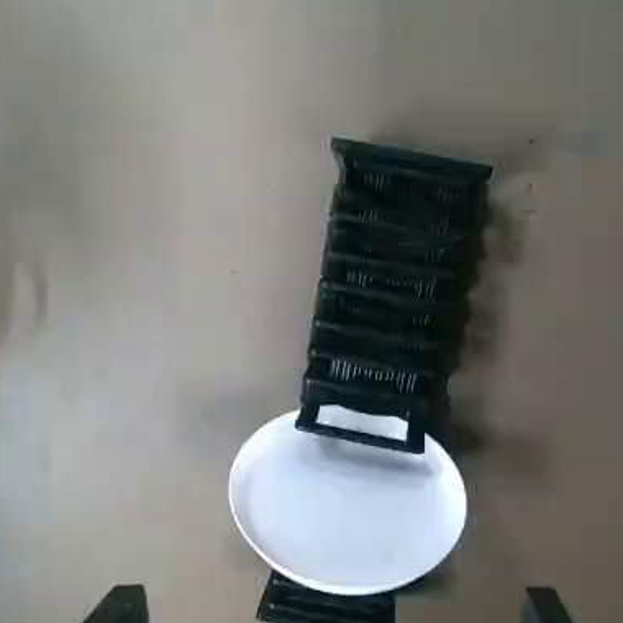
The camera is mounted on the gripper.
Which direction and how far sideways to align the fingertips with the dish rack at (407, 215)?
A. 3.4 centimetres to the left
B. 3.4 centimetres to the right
B
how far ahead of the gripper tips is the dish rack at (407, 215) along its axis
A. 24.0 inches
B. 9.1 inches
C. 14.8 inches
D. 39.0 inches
C
